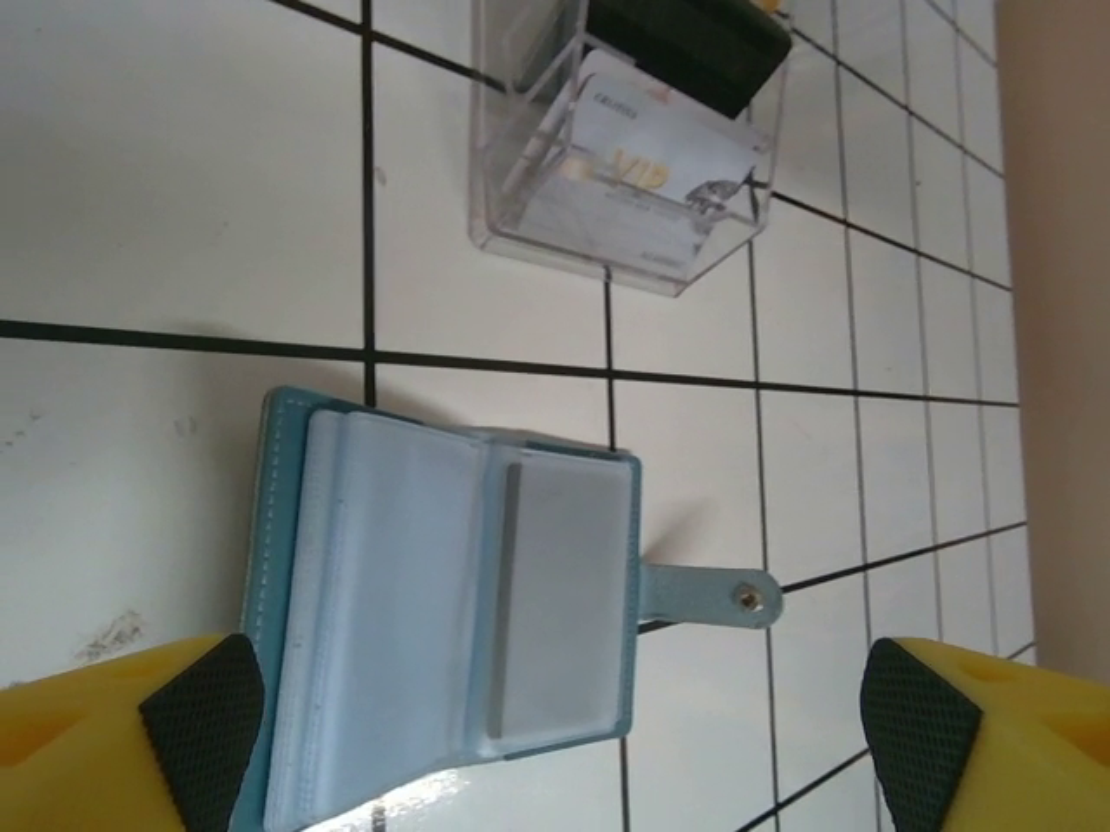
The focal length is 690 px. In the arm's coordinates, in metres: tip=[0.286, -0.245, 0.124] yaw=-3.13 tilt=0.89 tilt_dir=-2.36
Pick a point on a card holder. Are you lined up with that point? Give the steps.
Card holder: pixel (399, 605)
Where the gripper would land if it went straight down: (310, 598)
Error right in the picture ≈ 0.028 m
Error up in the picture ≈ -0.004 m
Picture right, in the arm's axes = (cos(yaw), sin(yaw)) = (cos(-3.13), sin(-3.13)) = (-1.000, -0.012)
Picture up, in the arm's axes = (-sin(yaw), cos(yaw)) = (0.012, -1.000)
Move = error right * picture right + error up * picture up = 0.028 * (-1.000, -0.012) + (-0.004) * (0.012, -1.000) = (-0.028, 0.004) m
Goal = tip + move = (0.286, -0.245) + (-0.028, 0.004) = (0.258, -0.241) m
Distance to move = sqrt((-0.028)^2 + 0.004^2) = 0.028 m
Lined up (within 0.02 m)? 0.028 >= 0.02, so no
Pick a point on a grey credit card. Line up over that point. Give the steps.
Grey credit card: pixel (557, 600)
Where the gripper would land if it went straight down: (310, 598)
Error right in the picture ≈ 0.090 m
Error up in the picture ≈ -0.010 m
Picture right, in the arm's axes = (cos(yaw), sin(yaw)) = (cos(-3.13), sin(-3.13)) = (-1.000, -0.012)
Picture up, in the arm's axes = (-sin(yaw), cos(yaw)) = (0.012, -1.000)
Move = error right * picture right + error up * picture up = 0.090 * (-1.000, -0.012) + (-0.010) * (0.012, -1.000) = (-0.090, 0.009) m
Goal = tip + move = (0.286, -0.245) + (-0.090, 0.009) = (0.196, -0.236) m
Distance to move = sqrt((-0.090)^2 + 0.009^2) = 0.090 m
Lined up to begin with (within 0.02 m)? 0.090 >= 0.02, so no
